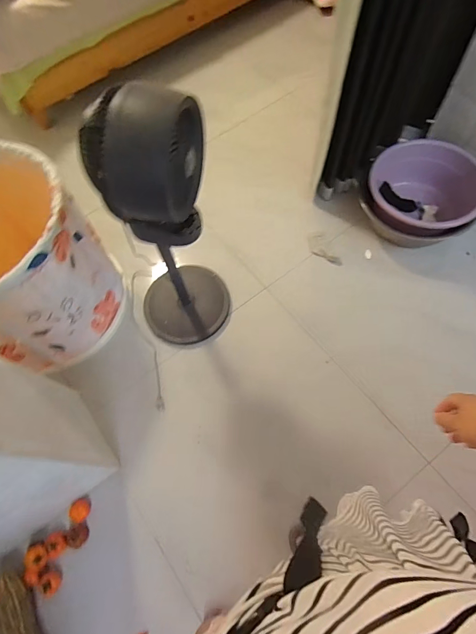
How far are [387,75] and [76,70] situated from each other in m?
1.444

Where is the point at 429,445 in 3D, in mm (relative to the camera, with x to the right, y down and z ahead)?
(604, 406, 1163)

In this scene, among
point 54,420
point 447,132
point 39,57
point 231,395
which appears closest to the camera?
point 54,420

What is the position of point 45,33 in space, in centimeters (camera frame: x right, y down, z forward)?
(-81.7, -120.1, 156.4)

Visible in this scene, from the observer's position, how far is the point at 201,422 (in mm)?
1274

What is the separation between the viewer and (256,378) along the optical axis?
1347 mm

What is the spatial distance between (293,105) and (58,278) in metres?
1.385

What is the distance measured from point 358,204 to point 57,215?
3.644 feet

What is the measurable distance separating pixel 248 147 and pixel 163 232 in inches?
40.09

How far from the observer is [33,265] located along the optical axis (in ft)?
3.078

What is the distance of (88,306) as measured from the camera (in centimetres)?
124.3

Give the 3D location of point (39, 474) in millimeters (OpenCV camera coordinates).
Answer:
(-542, 432, 1009)

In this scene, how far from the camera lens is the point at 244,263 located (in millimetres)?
1468

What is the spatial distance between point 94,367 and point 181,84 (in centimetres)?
150.3

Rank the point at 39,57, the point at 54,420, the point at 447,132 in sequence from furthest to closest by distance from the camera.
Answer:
1. the point at 39,57
2. the point at 447,132
3. the point at 54,420

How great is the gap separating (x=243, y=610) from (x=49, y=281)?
3.074 ft

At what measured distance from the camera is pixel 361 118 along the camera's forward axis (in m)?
1.253

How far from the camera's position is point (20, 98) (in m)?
1.697

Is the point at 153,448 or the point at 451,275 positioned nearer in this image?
the point at 153,448

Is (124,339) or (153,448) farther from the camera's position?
(124,339)

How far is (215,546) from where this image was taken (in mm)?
1185

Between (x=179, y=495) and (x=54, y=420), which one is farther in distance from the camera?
(x=179, y=495)

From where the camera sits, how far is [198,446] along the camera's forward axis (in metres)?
1.252
